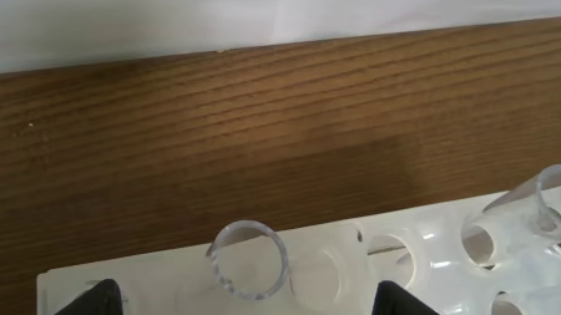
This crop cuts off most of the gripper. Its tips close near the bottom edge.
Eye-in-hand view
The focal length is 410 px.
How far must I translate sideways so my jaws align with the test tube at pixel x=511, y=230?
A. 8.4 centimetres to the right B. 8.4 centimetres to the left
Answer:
A
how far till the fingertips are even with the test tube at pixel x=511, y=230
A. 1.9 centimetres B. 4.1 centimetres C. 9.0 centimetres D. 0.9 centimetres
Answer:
B
